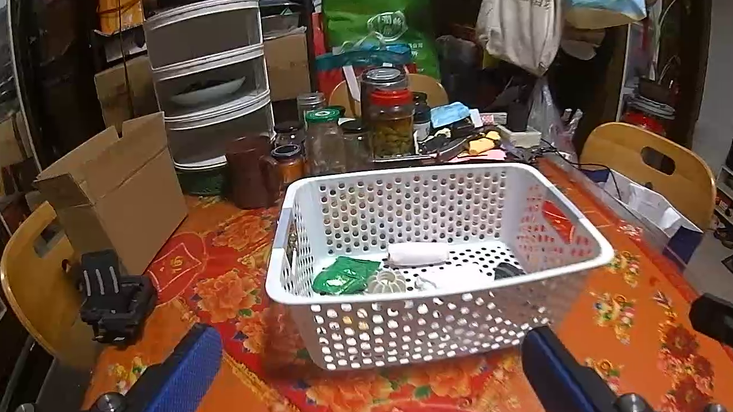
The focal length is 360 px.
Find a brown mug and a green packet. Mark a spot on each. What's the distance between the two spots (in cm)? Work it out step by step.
Brown mug: pixel (251, 183), depth ≈ 59.1 cm
Green packet: pixel (347, 277), depth ≈ 43.1 cm
Gap across the image ≈ 22.5 cm
Depth gap = 59.1 - 43.1 = 16.0 cm
Total distance = √(gap across the image² + depth gap²) = √(22.5² + 16.0²) = 27.6 cm
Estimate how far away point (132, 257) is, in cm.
43.6
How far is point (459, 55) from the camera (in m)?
1.183
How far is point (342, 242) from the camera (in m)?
0.465
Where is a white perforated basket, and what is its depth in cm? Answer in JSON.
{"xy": [497, 214], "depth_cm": 47.0}
